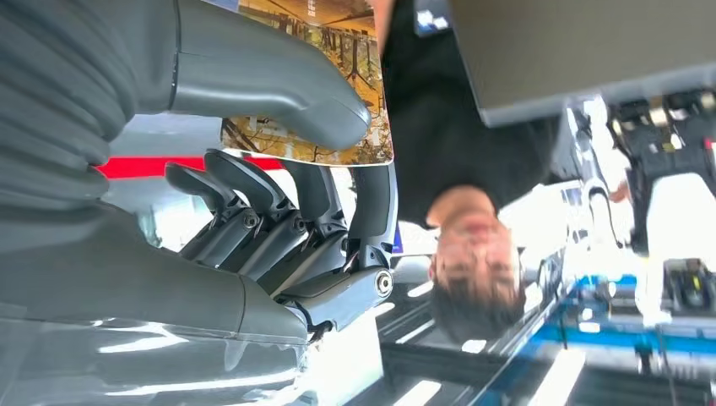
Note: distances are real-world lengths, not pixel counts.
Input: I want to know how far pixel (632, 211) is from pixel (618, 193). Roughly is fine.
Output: Best guess: 10cm.
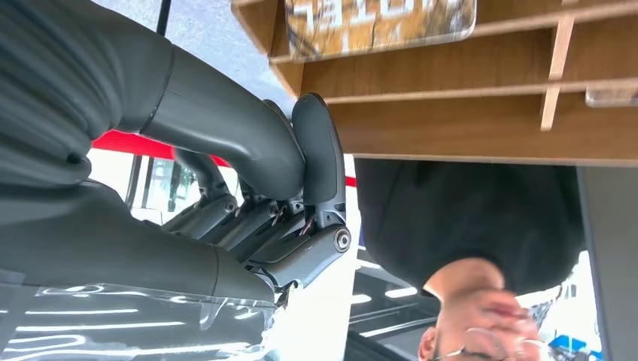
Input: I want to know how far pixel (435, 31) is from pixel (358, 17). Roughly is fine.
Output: Best guess: 2cm.
